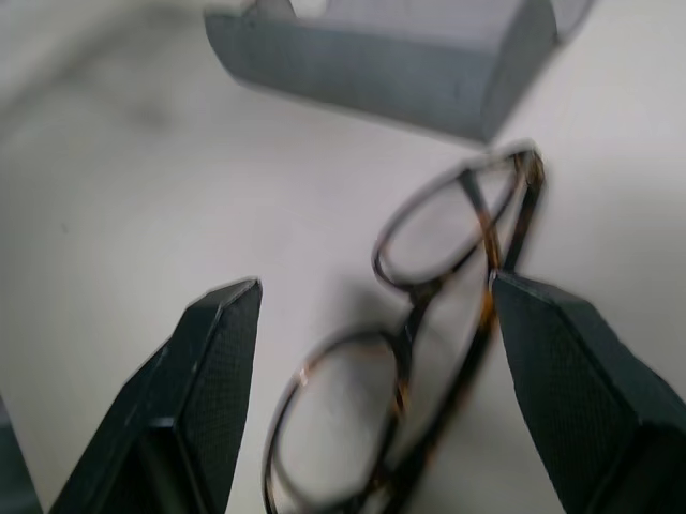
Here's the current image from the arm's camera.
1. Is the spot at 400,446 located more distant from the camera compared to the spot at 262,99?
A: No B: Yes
A
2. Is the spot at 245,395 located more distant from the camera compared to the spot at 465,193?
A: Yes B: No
B
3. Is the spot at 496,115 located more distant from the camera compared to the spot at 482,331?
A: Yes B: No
A
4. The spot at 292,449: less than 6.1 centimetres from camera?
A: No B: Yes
A
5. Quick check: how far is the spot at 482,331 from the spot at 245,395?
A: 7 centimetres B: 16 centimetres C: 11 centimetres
A
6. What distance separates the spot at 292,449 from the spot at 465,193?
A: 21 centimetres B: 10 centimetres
B
